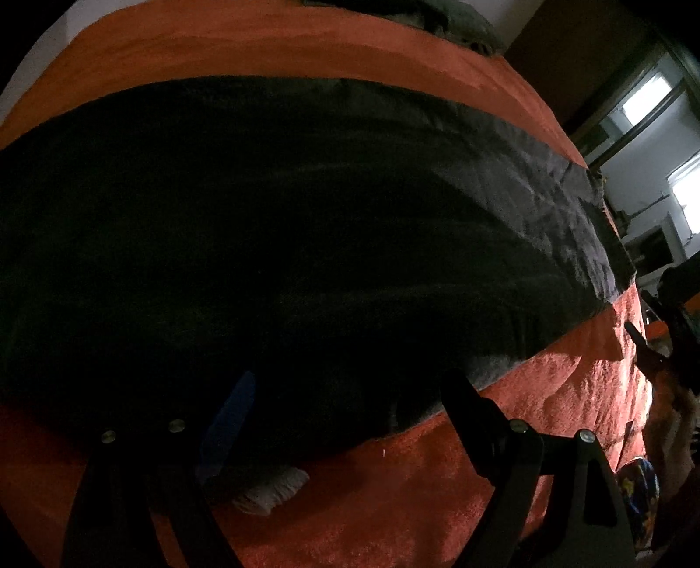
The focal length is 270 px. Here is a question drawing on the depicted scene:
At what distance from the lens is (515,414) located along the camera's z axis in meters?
0.169

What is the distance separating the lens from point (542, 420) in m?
0.175

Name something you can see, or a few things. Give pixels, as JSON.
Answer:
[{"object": "orange-red blanket", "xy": [568, 393]}, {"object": "large dark grey garment", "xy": [306, 209]}]
